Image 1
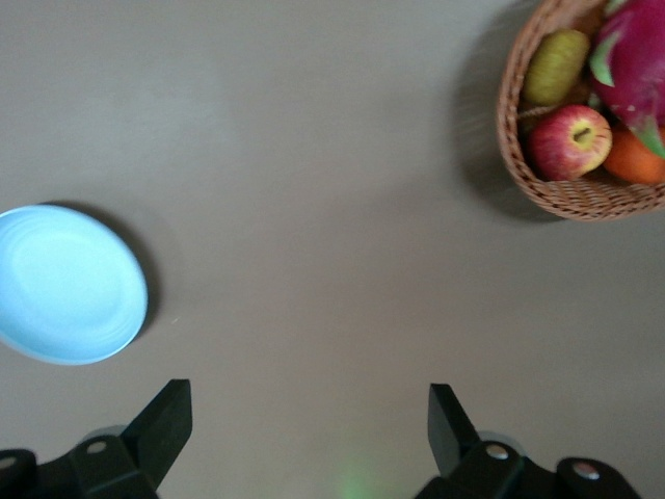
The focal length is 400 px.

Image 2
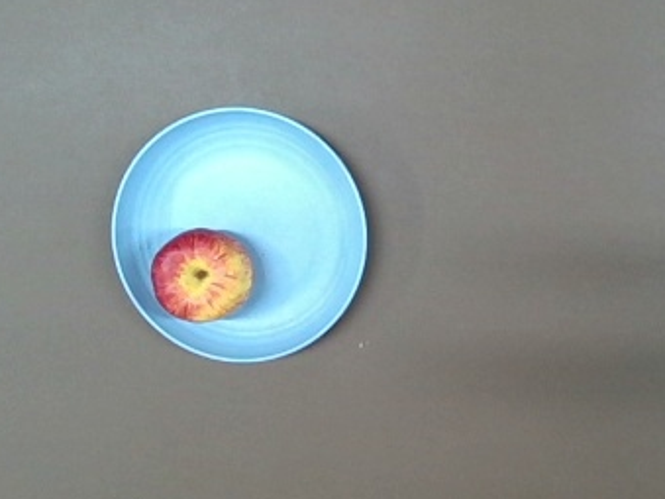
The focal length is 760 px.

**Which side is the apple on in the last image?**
left

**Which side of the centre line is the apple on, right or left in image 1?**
right

